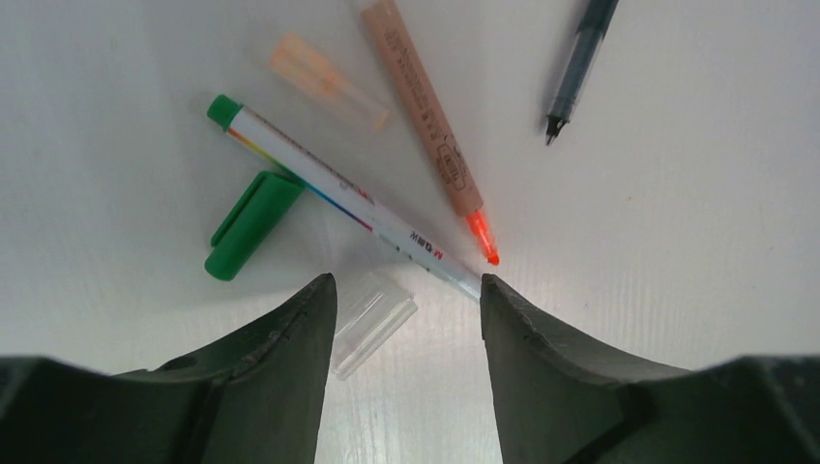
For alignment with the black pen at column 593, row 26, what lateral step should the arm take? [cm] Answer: Right: 6.6 centimetres.
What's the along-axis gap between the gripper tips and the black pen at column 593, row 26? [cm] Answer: 6.7 centimetres.
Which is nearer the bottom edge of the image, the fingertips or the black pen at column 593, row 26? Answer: The fingertips.
